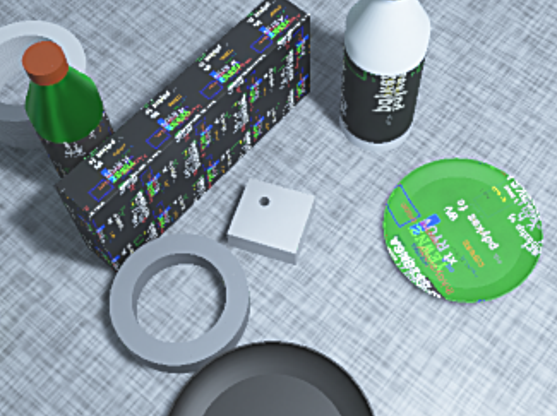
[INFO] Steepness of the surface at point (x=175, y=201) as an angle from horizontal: 90°
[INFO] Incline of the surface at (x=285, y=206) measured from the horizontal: 0°
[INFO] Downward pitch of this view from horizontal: 64°
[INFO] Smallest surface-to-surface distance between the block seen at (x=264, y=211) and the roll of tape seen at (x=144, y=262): 10 millimeters
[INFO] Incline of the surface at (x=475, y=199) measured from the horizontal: 0°
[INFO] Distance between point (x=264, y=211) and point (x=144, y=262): 107 millimeters
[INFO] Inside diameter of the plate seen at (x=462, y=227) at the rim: 133 millimeters
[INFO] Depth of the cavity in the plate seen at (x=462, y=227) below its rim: 7 millimeters
